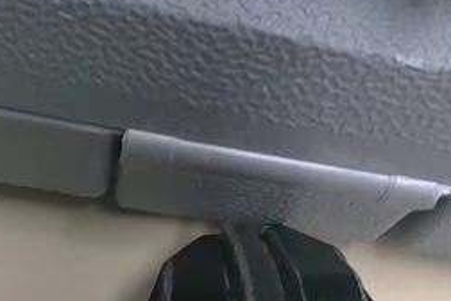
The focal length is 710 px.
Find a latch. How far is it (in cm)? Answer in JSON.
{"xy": [260, 190], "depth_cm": 8.6}
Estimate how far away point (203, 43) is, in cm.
7.0
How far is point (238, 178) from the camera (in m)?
0.084
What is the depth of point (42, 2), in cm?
6.8
